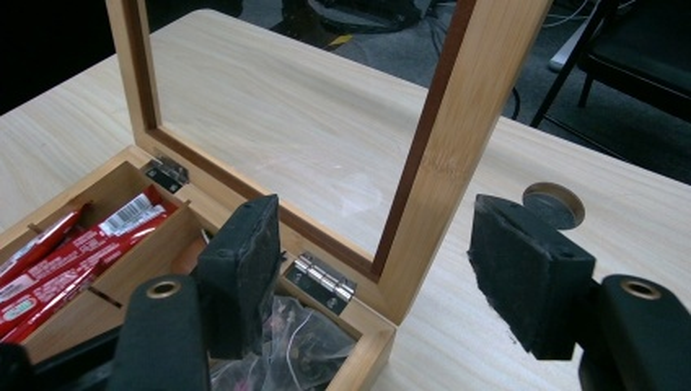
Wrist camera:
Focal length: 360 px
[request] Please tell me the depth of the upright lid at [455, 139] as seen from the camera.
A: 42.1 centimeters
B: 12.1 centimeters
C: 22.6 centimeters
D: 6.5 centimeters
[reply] B
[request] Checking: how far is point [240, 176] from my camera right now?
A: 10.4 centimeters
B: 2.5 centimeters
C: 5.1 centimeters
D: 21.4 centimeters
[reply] D
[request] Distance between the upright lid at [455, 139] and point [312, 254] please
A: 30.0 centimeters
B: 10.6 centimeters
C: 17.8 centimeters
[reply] B
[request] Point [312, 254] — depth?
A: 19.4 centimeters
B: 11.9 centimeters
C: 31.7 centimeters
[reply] A
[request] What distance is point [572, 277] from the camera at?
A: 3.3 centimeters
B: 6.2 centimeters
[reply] B
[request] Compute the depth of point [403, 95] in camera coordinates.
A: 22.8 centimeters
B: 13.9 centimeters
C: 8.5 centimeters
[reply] B
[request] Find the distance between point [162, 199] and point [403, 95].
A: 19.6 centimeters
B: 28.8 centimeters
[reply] A
